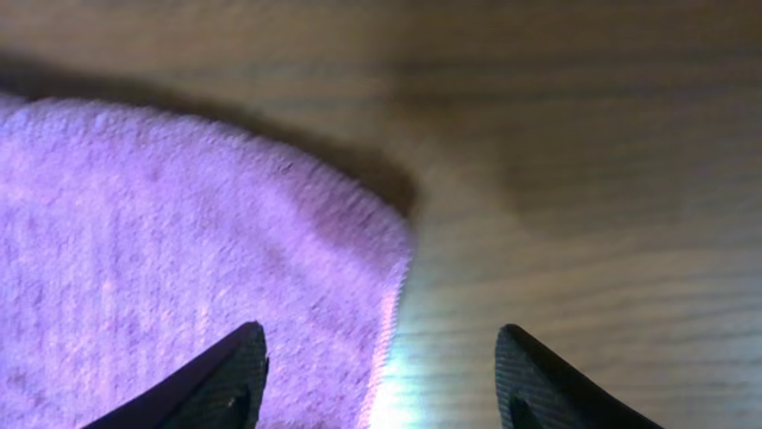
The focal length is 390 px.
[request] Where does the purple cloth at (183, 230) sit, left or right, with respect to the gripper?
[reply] left
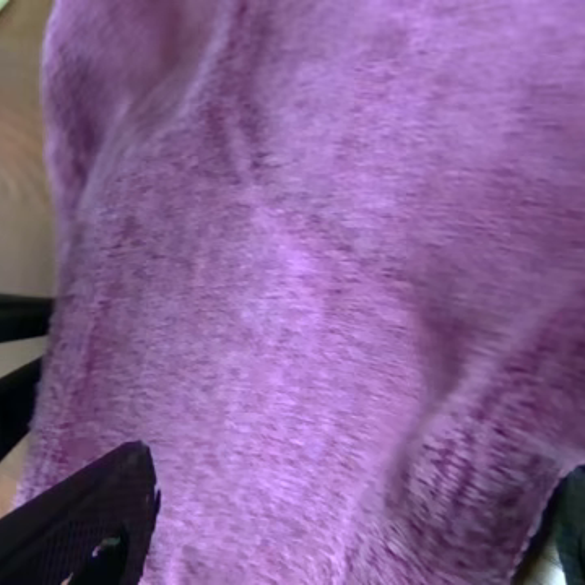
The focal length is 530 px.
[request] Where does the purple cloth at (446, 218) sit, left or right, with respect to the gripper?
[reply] right
